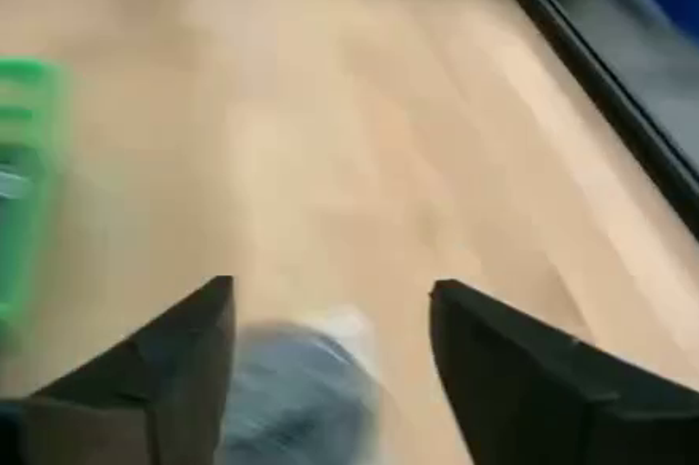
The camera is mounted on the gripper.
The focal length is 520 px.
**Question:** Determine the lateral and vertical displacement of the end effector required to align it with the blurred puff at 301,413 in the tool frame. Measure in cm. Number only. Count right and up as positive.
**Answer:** -0.2, -10.7

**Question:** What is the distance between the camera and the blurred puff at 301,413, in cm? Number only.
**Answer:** 22.3

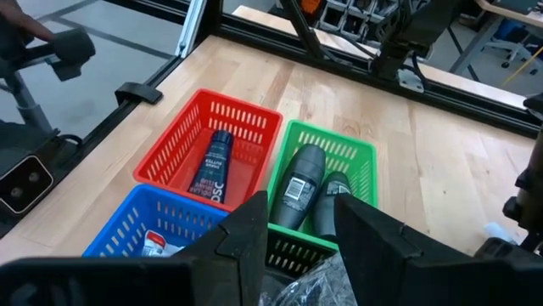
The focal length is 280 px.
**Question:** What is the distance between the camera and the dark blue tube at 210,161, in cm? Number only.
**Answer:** 31.4

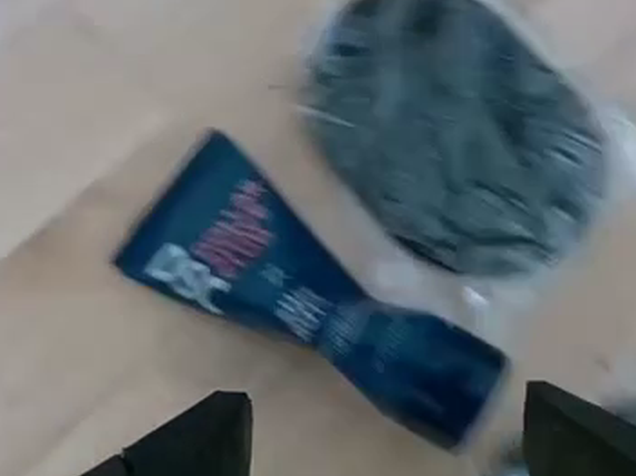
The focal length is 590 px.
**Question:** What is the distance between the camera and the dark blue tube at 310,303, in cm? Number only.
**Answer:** 13.4

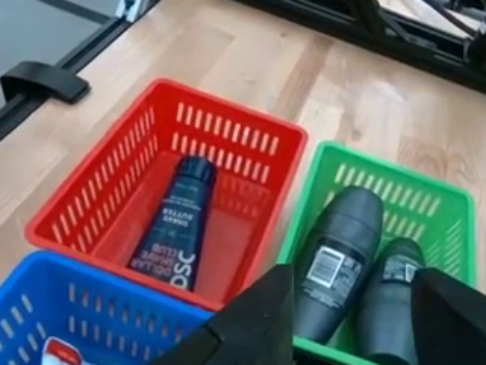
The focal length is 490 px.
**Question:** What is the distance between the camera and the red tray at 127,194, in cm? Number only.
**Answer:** 32.8

